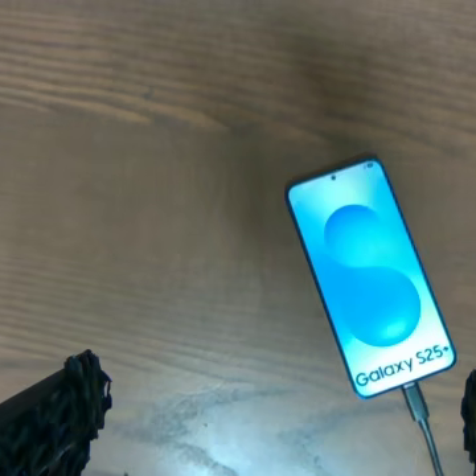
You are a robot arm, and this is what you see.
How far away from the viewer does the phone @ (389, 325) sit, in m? About 0.294 metres from the camera.
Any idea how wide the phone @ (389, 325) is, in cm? 7.3 centimetres or so.
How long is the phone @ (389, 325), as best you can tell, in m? 0.156 metres end to end.
